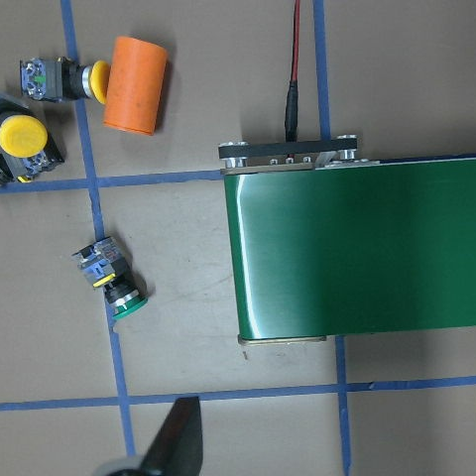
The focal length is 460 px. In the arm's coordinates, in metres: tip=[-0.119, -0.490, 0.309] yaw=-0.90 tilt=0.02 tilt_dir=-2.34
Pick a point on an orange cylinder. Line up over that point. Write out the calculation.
Orange cylinder: pixel (137, 71)
Where the gripper would land: (317, 267)
Offset right in the picture ≈ -0.158 m
Offset up in the picture ≈ 0.175 m
Picture right, in the arm's axes = (cos(yaw), sin(yaw)) = (cos(-0.90), sin(-0.90)) = (0.622, -0.783)
Picture up, in the arm's axes = (-sin(yaw), cos(yaw)) = (0.783, 0.622)
Move = offset right × picture right + offset up × picture up = -0.158 × (0.622, -0.783) + 0.175 × (0.783, 0.622) = (0.039, 0.233) m
Target = tip + move = (-0.119, -0.490) + (0.039, 0.233) = (-0.080, -0.257) m
Distance to move = √(0.039² + 0.233²) = 0.236 m
Lined up already (within 0.02 m)? 0.236 ≥ 0.02, so no
